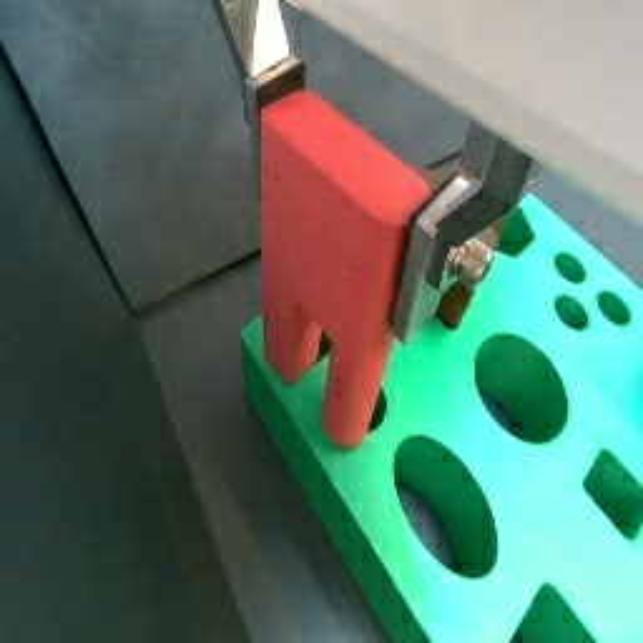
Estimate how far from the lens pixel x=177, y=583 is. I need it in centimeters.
~15.3cm
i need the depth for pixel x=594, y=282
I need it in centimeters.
~25.7cm
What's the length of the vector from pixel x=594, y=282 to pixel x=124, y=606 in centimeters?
~29.2cm
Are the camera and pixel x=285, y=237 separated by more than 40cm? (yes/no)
No
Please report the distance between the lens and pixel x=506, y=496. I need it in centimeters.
~18.6cm
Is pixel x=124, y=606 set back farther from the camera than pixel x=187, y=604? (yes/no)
No
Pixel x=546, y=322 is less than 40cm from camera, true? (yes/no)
Yes
